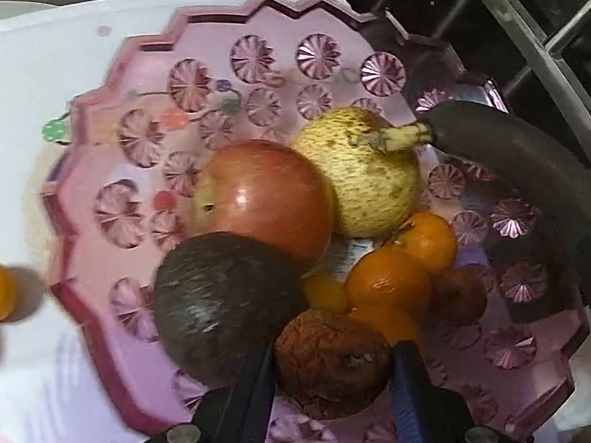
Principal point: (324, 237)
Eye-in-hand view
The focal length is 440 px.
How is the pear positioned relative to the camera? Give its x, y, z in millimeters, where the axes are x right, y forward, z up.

[18, 210, 33]

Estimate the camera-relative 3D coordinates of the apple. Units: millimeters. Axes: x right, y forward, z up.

[-24, 177, 17]

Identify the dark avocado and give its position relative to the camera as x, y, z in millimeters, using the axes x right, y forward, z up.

[-32, 138, -20]

